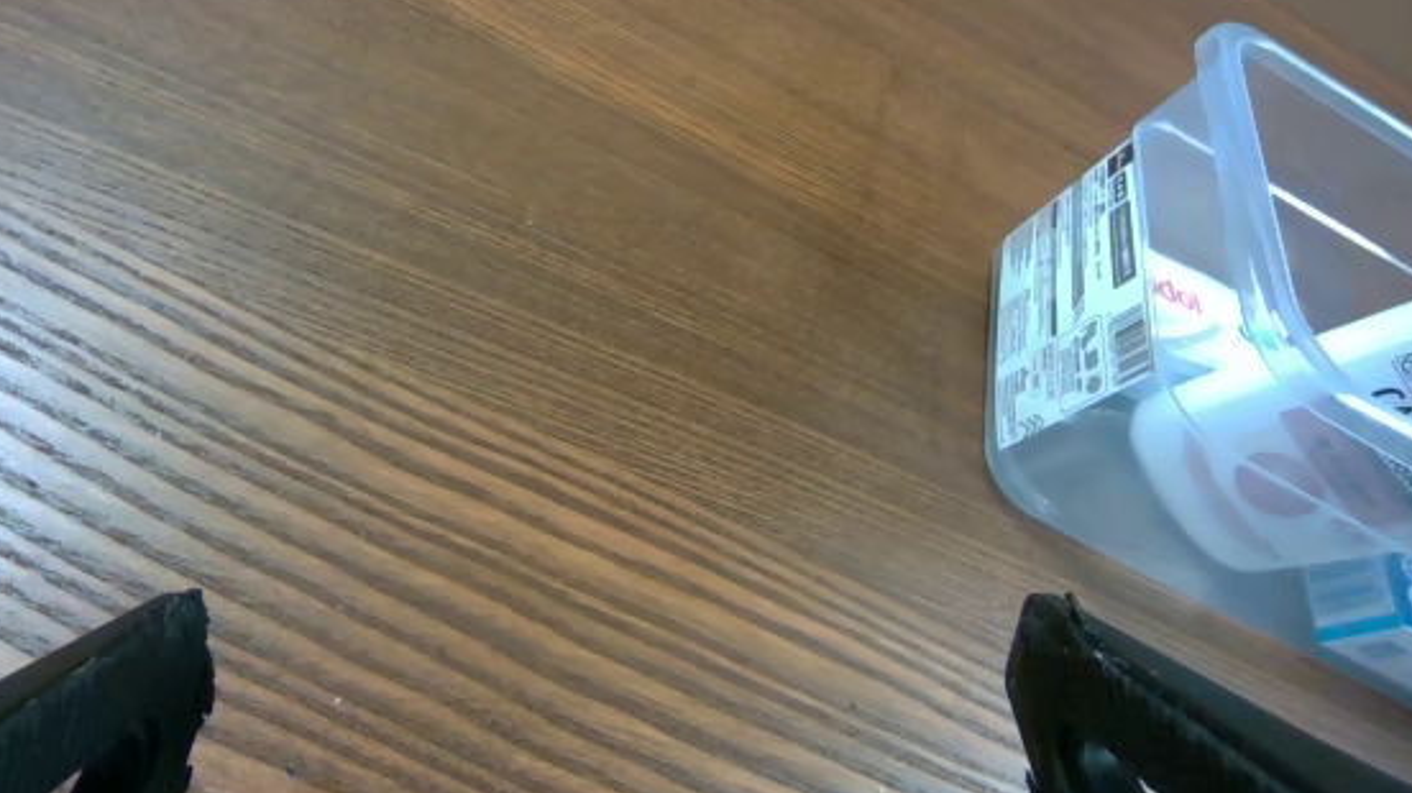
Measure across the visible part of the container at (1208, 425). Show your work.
Actual size ≈ 17.5 cm
Opposite edges: (1208, 31), (1208, 604)
Size in pixels = 604 − 31 = 573 px
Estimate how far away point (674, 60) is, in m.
0.29
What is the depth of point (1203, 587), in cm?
26.0
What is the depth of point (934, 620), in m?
0.23
